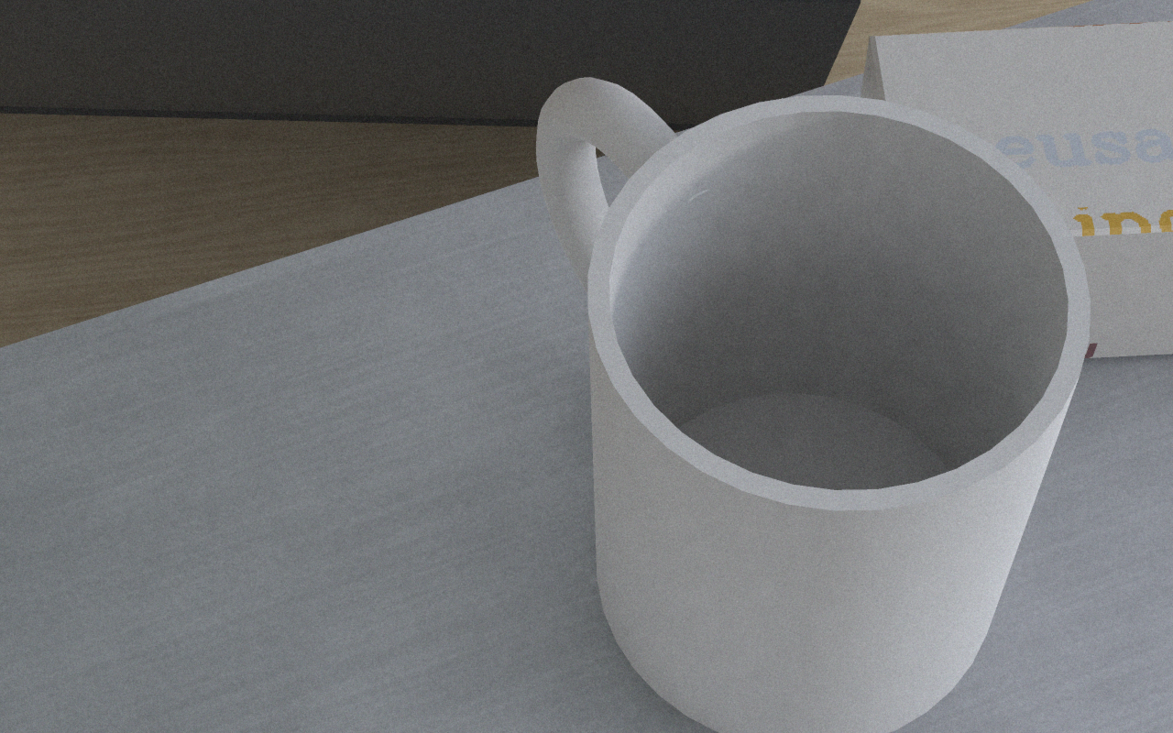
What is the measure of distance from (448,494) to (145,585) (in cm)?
5.4

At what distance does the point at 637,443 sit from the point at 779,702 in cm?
6.3

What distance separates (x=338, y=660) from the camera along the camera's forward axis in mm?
336

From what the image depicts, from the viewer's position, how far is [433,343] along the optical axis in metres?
0.369

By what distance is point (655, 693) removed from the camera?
332 millimetres

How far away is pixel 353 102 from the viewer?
2.220 ft

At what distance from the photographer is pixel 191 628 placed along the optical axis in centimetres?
34.0

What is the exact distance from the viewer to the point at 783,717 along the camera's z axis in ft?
1.035

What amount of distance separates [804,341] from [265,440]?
0.097m

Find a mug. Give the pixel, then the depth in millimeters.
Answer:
(813,367), 349 millimeters

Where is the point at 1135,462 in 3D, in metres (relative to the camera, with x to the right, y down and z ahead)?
(0.096, 0.017, 0.353)

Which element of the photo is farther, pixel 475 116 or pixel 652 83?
pixel 475 116

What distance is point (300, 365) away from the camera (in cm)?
36.7

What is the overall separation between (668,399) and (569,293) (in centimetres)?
4.1

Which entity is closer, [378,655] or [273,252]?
[378,655]

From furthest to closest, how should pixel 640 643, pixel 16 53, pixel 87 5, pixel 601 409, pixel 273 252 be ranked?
pixel 273 252
pixel 16 53
pixel 87 5
pixel 640 643
pixel 601 409

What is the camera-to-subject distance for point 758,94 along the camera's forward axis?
63.7 centimetres

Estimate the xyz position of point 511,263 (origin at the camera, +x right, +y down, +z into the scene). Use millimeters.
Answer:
(-14, -19, 378)
